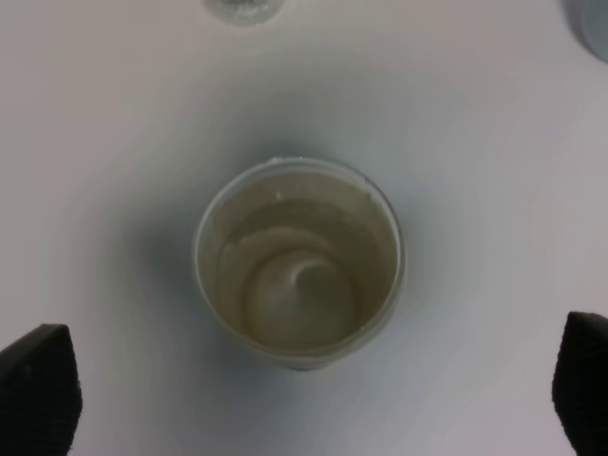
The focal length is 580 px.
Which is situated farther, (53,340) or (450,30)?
(450,30)

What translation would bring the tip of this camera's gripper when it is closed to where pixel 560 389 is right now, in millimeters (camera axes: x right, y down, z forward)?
(51, 4, 2)

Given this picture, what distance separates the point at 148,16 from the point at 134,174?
12.4 cm

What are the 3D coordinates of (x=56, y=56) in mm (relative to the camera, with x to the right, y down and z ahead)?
(-164, -114, 385)

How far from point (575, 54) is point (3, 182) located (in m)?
0.371

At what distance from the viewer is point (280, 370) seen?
0.989 feet

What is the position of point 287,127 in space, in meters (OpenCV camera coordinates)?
(-0.012, -0.063, 0.363)

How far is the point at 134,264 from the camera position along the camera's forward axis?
0.326 m

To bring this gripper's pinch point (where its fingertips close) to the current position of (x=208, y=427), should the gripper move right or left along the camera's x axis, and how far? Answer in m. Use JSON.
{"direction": "left", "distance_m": 0.051}

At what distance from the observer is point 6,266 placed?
1.063 feet

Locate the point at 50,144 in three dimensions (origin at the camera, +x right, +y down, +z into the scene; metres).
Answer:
(-0.156, -0.051, 0.357)

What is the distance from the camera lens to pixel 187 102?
0.372 meters

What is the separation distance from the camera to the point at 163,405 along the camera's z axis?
11.62 inches

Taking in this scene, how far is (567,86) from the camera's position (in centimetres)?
37.6

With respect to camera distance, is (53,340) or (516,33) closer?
(53,340)

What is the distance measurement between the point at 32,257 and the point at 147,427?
11.6 centimetres

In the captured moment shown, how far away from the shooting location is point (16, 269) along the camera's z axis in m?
0.323

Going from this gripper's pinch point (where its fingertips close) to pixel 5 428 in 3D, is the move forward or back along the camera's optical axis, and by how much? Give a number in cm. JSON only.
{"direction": "back", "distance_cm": 2.8}

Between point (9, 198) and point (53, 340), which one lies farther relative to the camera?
point (9, 198)

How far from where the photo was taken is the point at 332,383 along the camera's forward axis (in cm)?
29.8

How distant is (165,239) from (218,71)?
0.122 metres

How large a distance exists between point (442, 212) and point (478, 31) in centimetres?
14.4

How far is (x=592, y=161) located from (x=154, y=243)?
0.862 feet

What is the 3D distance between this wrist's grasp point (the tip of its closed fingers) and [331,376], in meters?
0.186

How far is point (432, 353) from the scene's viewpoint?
30.4 centimetres
